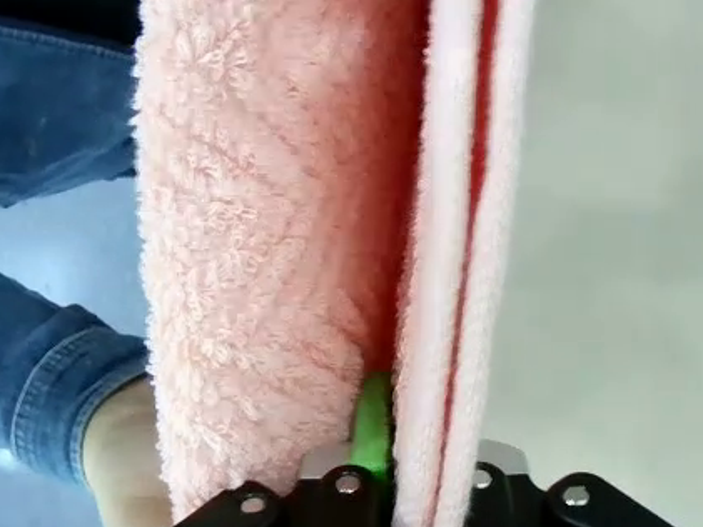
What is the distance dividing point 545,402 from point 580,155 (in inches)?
9.61

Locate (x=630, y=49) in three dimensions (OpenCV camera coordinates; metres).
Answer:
(0.237, -0.185, 0.460)

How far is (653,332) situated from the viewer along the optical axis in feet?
1.691

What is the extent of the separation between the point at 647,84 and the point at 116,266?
1.716 m

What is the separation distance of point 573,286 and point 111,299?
168.4cm

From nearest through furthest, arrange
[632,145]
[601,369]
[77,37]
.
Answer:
[77,37] → [632,145] → [601,369]

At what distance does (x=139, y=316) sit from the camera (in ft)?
6.096

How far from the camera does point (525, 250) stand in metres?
0.537

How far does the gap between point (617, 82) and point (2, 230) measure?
2170mm

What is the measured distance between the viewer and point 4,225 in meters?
1.999

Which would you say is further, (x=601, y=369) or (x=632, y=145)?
(x=601, y=369)

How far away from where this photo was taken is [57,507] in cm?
232.3

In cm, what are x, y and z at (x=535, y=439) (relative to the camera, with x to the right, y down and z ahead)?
(18.4, 18.1, 58.1)

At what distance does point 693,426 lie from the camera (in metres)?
0.523

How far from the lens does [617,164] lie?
489 millimetres

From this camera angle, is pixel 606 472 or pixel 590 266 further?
pixel 606 472

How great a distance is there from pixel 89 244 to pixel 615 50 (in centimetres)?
177.3

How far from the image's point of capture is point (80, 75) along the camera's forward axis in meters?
0.412

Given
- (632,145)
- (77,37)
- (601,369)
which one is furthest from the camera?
(601,369)

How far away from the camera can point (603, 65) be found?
472mm

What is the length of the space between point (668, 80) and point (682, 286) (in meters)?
0.187

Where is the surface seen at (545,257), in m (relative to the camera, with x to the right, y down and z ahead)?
(0.176, -0.005, 0.533)
